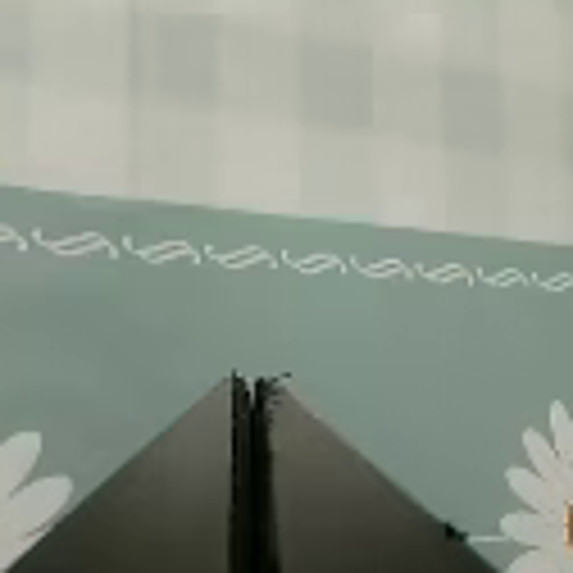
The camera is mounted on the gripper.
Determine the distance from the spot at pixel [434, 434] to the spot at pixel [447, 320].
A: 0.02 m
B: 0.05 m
B
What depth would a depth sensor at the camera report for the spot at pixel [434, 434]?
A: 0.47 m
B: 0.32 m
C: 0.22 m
A
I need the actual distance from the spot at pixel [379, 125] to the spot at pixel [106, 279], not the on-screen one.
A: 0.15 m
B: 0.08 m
A
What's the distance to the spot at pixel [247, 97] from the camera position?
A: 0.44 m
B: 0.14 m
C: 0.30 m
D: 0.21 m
A
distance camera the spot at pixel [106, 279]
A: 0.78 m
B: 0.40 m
B
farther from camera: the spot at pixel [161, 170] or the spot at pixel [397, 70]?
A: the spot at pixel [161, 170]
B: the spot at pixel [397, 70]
B
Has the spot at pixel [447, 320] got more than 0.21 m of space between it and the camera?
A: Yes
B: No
A
